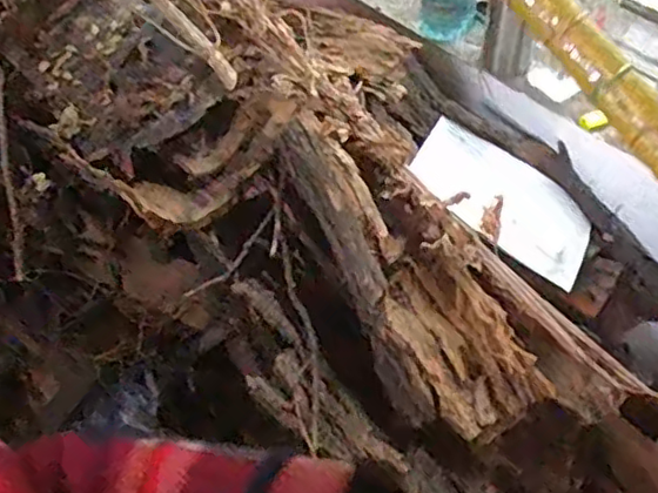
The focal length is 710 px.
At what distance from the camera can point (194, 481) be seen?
0.966ft

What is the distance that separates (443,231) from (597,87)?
42.7cm

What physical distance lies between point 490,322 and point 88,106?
579 millimetres

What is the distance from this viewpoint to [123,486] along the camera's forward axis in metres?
0.286

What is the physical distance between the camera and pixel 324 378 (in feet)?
2.488

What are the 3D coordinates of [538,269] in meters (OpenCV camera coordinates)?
(0.247, 0.027, 0.840)

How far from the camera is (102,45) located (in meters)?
1.004

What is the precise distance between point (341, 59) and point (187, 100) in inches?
8.25

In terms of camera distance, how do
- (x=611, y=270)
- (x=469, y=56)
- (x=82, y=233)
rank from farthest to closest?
(x=82, y=233) → (x=469, y=56) → (x=611, y=270)

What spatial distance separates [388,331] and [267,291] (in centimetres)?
15.8

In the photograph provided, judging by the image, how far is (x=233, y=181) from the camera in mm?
891

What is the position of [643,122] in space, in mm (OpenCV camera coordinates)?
(159, -63, 362)

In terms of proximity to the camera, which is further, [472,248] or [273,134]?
[273,134]

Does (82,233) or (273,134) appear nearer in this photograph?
(273,134)

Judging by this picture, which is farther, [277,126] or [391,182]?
[277,126]

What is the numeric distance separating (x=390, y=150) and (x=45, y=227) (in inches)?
23.25

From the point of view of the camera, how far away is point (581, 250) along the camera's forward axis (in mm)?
854

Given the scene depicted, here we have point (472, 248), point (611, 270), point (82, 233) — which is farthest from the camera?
point (82, 233)

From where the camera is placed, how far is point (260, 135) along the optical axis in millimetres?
909

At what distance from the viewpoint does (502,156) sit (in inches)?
35.30

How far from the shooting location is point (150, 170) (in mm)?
862

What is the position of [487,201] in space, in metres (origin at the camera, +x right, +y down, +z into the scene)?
(0.185, -0.053, 0.832)

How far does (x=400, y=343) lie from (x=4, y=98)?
28.42 inches
